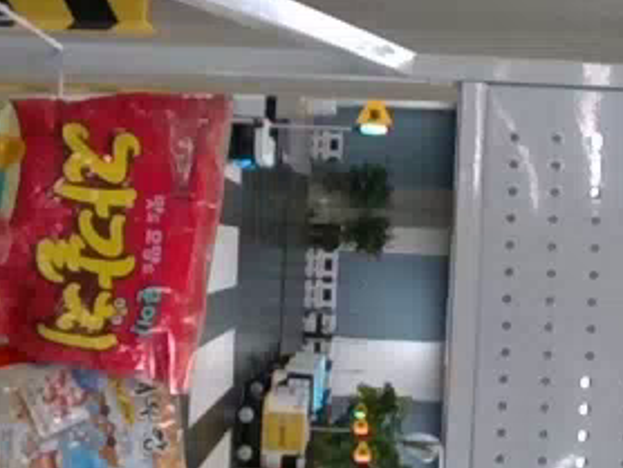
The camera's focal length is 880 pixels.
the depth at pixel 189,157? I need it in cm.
50.5
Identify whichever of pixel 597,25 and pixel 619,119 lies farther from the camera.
pixel 597,25
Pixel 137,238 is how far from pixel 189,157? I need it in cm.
5.7
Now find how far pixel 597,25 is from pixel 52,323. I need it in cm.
132.1
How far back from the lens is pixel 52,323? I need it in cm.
47.2
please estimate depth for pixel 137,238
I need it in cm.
48.3
